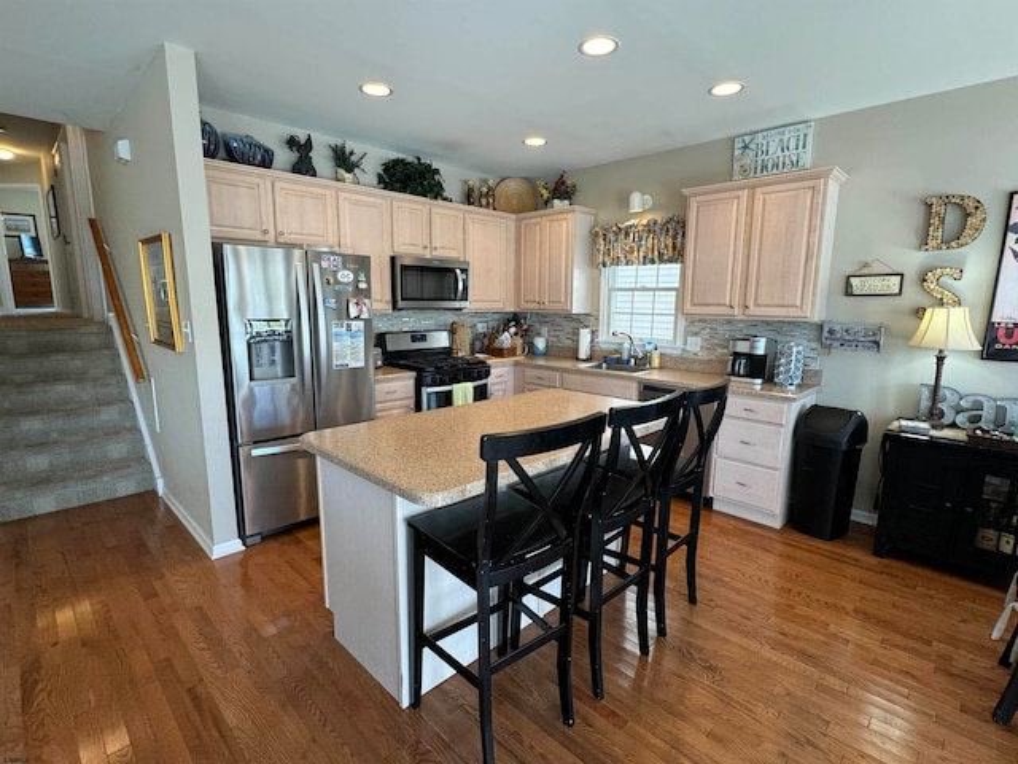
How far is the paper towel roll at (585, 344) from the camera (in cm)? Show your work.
Edge pixels: (585, 327), (584, 361)
Physical size ≈ 32.3 cm
Size in pixels = √((585 - 584)² + (361 - 327)²) = 34 px
Focal length ≈ 490 px
Distance = focal length · physical size / size in pixels = 490 · 32.3 / 34 = 465.5 cm
